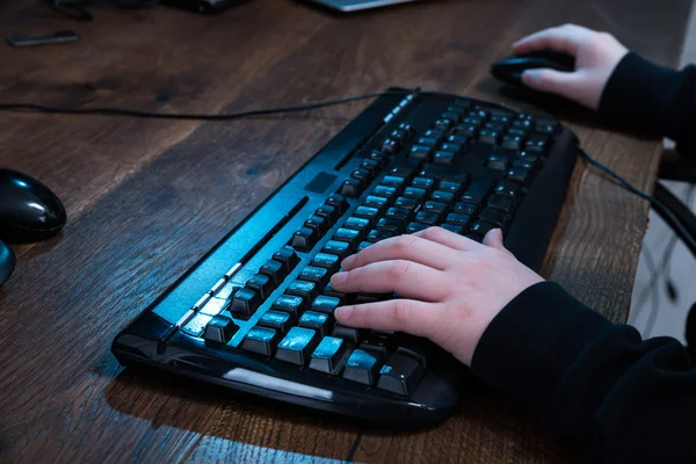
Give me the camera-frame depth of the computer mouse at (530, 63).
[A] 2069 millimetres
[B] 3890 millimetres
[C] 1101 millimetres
C

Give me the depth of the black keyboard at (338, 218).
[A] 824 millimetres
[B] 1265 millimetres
A

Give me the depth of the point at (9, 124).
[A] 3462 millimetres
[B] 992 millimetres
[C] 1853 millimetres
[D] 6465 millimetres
B

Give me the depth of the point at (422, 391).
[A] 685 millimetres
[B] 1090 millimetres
A

